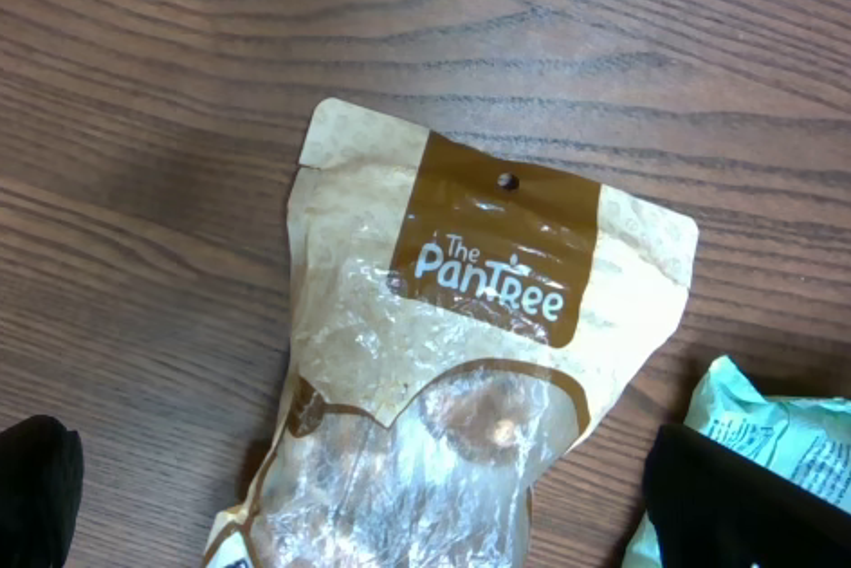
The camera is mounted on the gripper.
Prompt: Are my finger tips less than 500 mm off from the packet near <821, 440>?
Response: Yes

